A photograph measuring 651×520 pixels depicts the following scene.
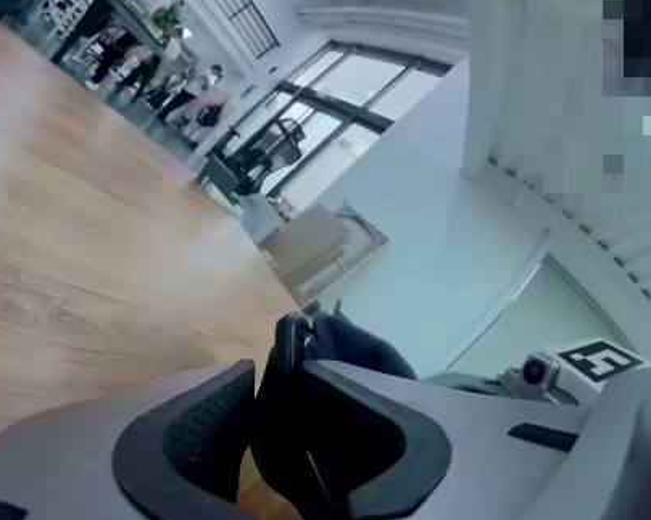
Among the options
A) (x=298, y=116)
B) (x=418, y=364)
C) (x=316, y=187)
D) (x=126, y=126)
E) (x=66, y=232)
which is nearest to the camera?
(x=66, y=232)

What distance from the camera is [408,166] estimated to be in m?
2.895

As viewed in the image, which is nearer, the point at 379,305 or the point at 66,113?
the point at 66,113

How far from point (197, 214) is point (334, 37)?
6560 millimetres

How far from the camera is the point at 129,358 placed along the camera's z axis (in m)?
0.118

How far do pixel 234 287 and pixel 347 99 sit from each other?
4.714 metres

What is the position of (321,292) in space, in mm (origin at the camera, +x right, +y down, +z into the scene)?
(-36, 333, 2532)

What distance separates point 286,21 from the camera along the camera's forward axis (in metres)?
4.310

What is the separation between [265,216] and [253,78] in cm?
447.7

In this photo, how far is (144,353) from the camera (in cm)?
13.2

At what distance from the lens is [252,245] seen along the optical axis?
25.57 inches

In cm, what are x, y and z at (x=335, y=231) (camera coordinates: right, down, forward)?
(12.1, -32.1, 272.5)

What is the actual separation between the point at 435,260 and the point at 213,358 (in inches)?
102.22

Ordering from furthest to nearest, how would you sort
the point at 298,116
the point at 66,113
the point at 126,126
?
the point at 298,116, the point at 126,126, the point at 66,113

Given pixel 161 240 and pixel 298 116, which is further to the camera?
pixel 298 116

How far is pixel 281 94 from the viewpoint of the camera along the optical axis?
4537mm

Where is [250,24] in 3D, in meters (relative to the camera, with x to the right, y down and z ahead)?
(-1.435, -5.407, 3.992)

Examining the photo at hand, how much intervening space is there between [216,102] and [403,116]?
364.4 centimetres

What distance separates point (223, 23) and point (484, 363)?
7.252m

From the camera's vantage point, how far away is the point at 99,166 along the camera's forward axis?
0.218m

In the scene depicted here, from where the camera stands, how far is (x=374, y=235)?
2701 millimetres

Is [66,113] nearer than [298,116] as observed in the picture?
Yes

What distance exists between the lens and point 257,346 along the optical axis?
0.277 metres
